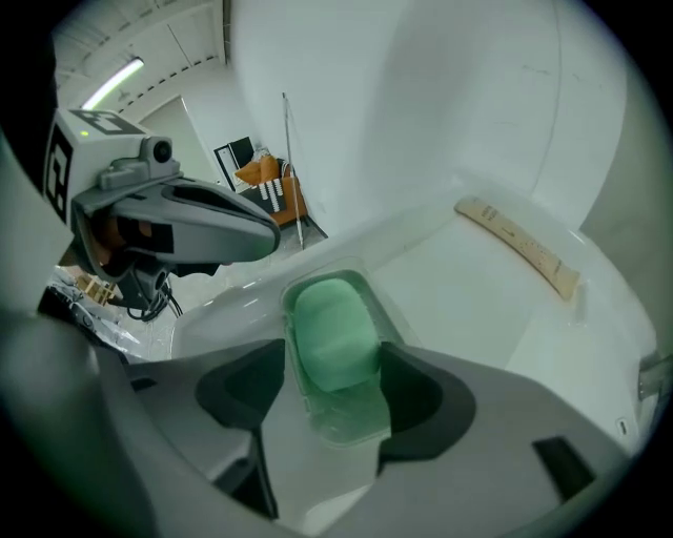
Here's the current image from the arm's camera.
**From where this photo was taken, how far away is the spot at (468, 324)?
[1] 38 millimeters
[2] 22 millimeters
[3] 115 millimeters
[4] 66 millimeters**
[3] 115 millimeters

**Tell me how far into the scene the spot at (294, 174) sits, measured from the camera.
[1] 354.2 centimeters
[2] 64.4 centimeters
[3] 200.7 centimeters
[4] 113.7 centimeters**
[4] 113.7 centimeters

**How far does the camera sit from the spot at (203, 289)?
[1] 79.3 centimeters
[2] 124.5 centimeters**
[2] 124.5 centimeters

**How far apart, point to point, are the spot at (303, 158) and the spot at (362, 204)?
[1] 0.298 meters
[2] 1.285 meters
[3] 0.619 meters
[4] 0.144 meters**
[3] 0.619 meters

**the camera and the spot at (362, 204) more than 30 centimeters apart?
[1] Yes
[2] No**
[1] Yes

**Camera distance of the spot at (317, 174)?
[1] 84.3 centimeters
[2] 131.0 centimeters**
[1] 84.3 centimeters

